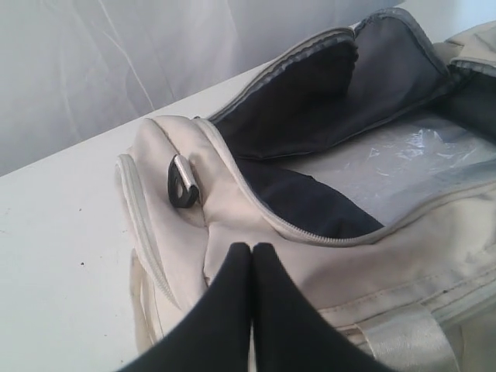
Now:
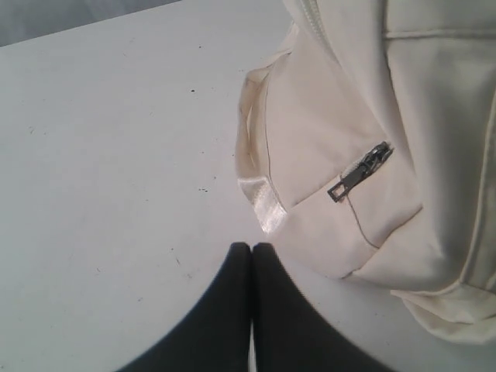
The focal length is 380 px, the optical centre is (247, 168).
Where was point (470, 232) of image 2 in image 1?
out of view
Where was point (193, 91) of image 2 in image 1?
[82, 263]
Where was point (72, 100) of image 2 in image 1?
out of view
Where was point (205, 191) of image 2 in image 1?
out of view
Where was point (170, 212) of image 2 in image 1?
out of view
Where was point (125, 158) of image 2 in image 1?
[28, 356]
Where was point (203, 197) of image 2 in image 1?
out of view
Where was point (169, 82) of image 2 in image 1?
[56, 254]
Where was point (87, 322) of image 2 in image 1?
out of view
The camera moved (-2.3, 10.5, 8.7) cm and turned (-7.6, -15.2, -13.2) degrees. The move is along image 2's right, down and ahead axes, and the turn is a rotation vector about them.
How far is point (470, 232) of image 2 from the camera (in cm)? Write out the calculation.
Match in image 1: out of view, so can't triangulate
Estimated depth ≈ 15.0 cm
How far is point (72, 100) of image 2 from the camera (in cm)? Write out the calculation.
Match in image 1: out of view, so can't triangulate
Estimated depth ≈ 49.3 cm
